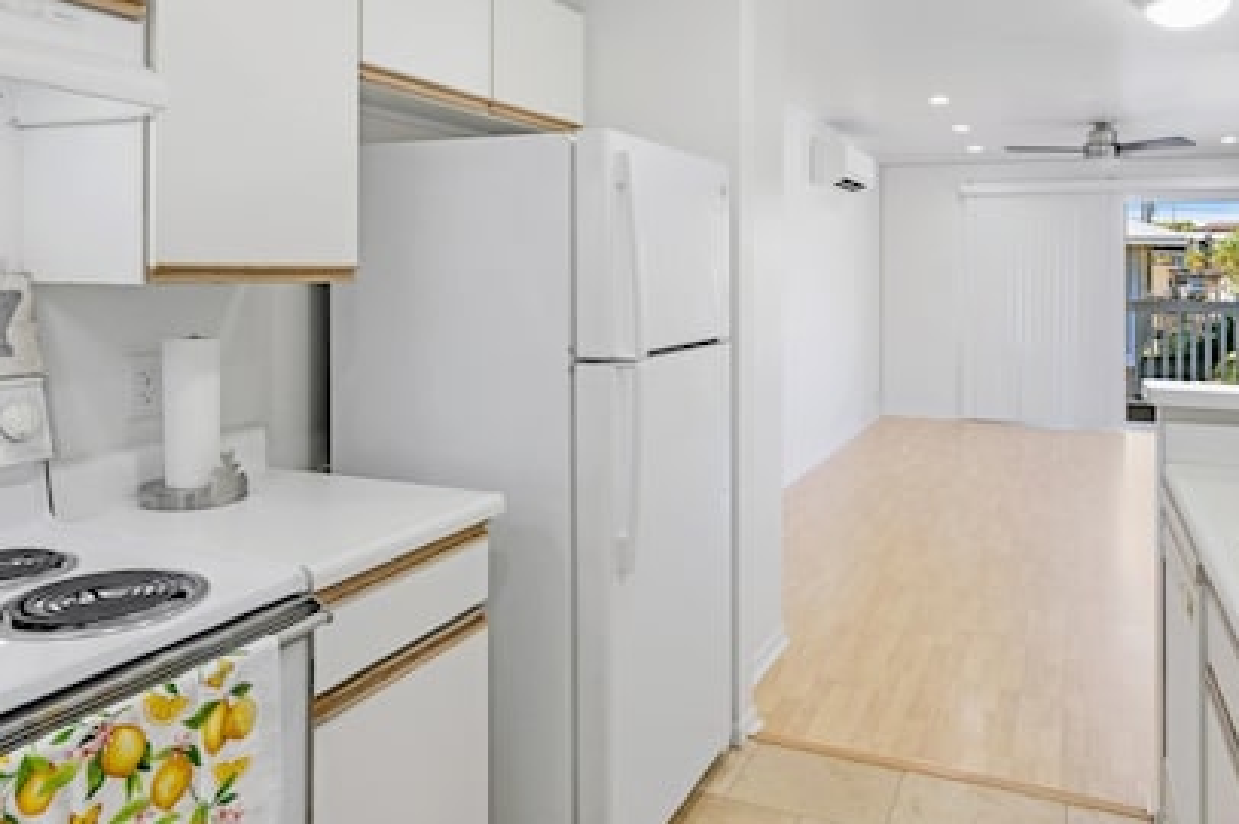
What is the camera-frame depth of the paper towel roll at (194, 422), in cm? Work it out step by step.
Edge pixels: (189, 336), (191, 490)
Physical size across the view ≈ 29.7 cm
Apparent size = sqrt((191 - 189)^2 + (490 - 336)^2) = 154 px
Focal length ≈ 950 px
Distance from the camera = focal length * physical size / apparent size = 950 * 29.7 / 154 = 183.2 cm
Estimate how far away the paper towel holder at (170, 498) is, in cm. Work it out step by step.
Edge pixels: (142, 508), (245, 469)
Physical size across the view ≈ 21.5 cm
Apparent size = sqrt((245 - 142)^2 + (508 - 469)^2) = 110 px
Distance from the camera = focal length * physical size / apparent size = 950 * 21.5 / 110 = 185.7 cm
